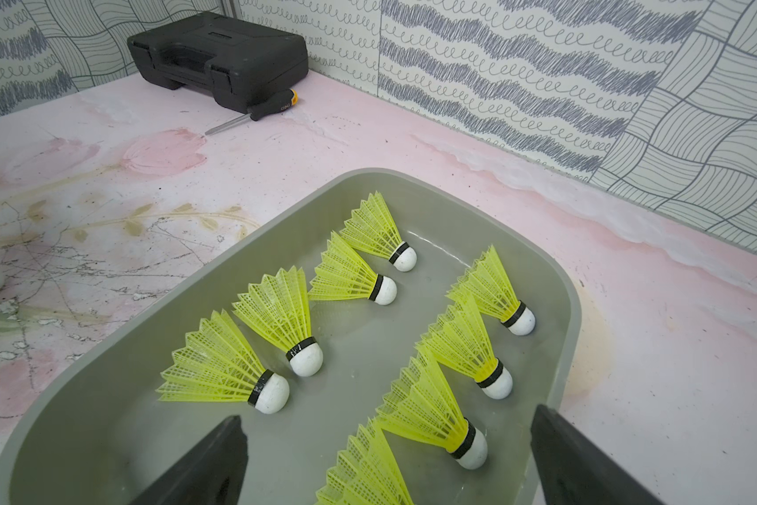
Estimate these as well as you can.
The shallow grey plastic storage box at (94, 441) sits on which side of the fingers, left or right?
Left
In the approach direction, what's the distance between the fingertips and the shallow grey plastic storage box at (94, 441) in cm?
~6.1 cm
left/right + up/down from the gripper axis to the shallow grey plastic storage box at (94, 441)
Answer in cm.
19.5 cm to the left, 10.0 cm down
